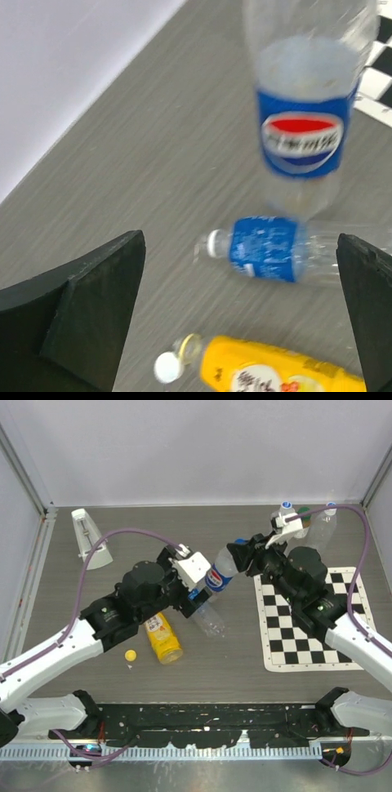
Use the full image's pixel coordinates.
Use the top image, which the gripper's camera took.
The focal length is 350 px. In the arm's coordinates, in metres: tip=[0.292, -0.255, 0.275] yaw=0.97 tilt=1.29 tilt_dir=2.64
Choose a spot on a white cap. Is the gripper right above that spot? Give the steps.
White cap: pixel (166, 368)
Going straight down, the gripper lands at: (319, 303)
Offset right in the picture ≈ -0.170 m
Offset up in the picture ≈ -0.065 m
Picture right, in the arm's axes = (cos(yaw), sin(yaw)) = (cos(0.97), sin(0.97)) = (0.565, 0.825)
Picture up, in the arm's axes = (-sin(yaw), cos(yaw)) = (-0.825, 0.565)
Move = offset right × picture right + offset up × picture up = -0.170 × (0.565, 0.825) + (-0.065) × (-0.825, 0.565) = (-0.042, -0.177) m
Target = tip + move = (0.292, -0.255) + (-0.042, -0.177) = (0.250, -0.432) m
Distance to move = √((-0.042)² + (-0.177)²) = 0.182 m
Lined up (within 0.02 m)? 0.182 ≥ 0.02, so no
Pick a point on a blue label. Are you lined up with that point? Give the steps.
Blue label: pixel (284, 249)
Going straight down, the gripper lands at: (319, 303)
Offset right in the picture ≈ -0.023 m
Offset up in the picture ≈ 0.046 m
Picture right, in the arm's axes = (cos(yaw), sin(yaw)) = (cos(0.97), sin(0.97)) = (0.565, 0.825)
Picture up, in the arm's axes = (-sin(yaw), cos(yaw)) = (-0.825, 0.565)
Move = offset right × picture right + offset up × picture up = -0.023 × (0.565, 0.825) + 0.046 × (-0.825, 0.565) = (-0.051, 0.007) m
Target = tip + move = (0.292, -0.255) + (-0.051, 0.007) = (0.241, -0.248) m
Distance to move = √((-0.051)² + 0.007²) = 0.051 m
Lined up (within 0.02 m)? 0.051 ≥ 0.02, so no
